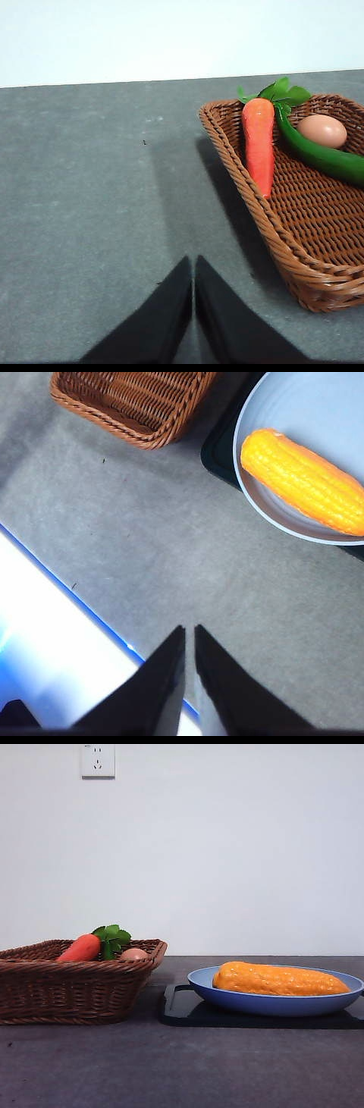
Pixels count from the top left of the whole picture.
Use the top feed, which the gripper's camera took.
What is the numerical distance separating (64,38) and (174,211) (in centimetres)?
47.5

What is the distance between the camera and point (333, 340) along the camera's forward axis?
0.747ft

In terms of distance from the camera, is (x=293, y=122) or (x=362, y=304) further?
(x=293, y=122)

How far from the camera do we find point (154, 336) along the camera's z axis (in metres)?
0.074

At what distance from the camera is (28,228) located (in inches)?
13.02

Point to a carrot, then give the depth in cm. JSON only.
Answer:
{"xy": [260, 145], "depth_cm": 35.9}

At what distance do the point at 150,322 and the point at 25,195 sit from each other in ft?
1.113

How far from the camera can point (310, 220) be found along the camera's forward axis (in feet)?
1.028

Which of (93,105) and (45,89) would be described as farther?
(45,89)

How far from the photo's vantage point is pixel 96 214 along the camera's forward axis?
34.7cm

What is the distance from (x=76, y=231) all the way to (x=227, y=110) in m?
0.232

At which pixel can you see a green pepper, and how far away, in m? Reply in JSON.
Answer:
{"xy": [339, 162], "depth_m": 0.352}

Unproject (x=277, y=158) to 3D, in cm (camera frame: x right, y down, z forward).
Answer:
(11.4, -2.8, 40.9)

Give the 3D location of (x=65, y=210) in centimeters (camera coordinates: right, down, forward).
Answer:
(-11.8, 2.9, 35.4)

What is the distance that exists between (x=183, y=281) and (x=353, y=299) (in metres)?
0.172

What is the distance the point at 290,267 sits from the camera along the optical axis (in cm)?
20.1

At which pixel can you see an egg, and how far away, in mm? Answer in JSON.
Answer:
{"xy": [322, 131], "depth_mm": 396}

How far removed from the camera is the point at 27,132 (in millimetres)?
514

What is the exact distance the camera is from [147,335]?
0.075 meters

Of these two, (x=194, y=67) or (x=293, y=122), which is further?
(x=194, y=67)
